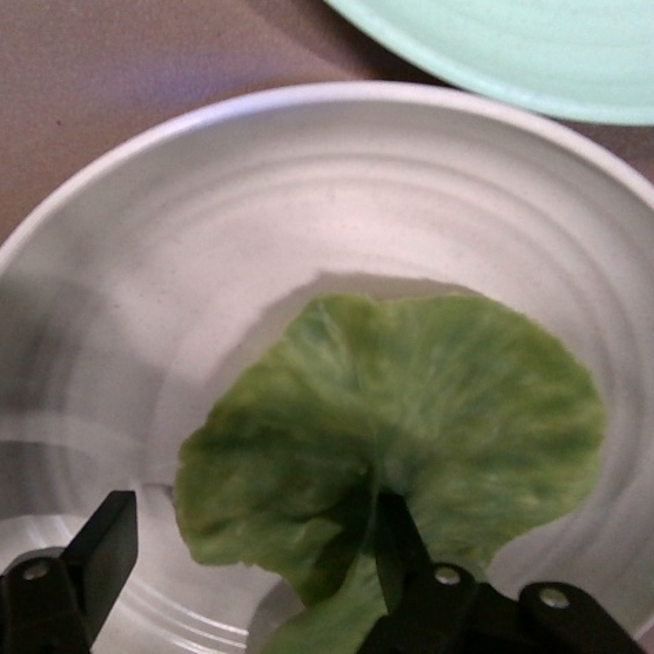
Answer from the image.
1. Image question: is the crinkled green lettuce up or down from the pale mint-green plate at pixel (610, 58)?
down
2. Which lateral side of the crinkled green lettuce, as seen in the photo, are the fingertips on?
left
3. In the photo, is the crinkled green lettuce further right or further left than the pale mint-green plate at pixel (610, 58)?
left
